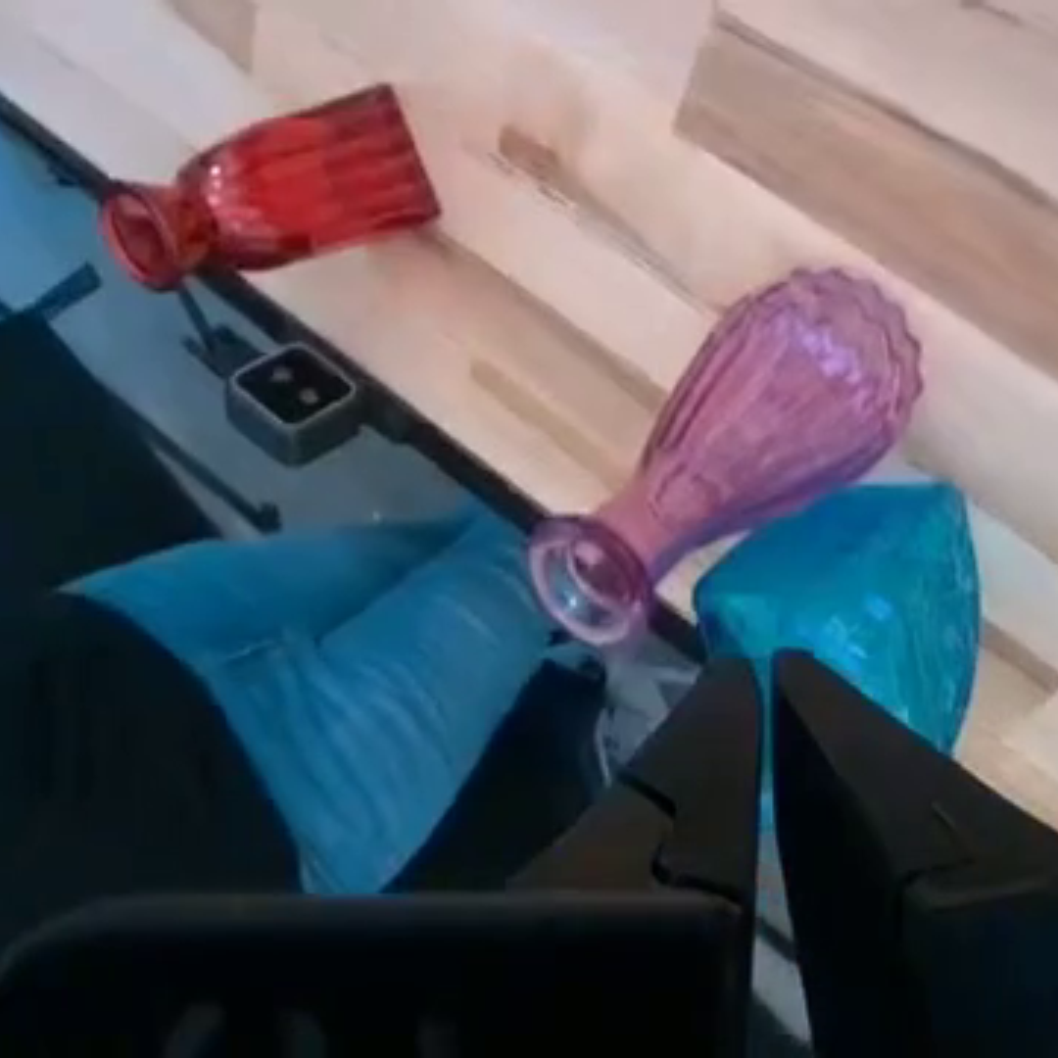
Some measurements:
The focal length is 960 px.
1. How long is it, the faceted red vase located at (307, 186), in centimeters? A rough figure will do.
The estimated length of the faceted red vase located at (307, 186) is 12 cm.
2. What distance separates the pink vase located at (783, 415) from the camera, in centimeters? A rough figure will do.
In this image, the depth of the pink vase located at (783, 415) is roughly 27 cm.
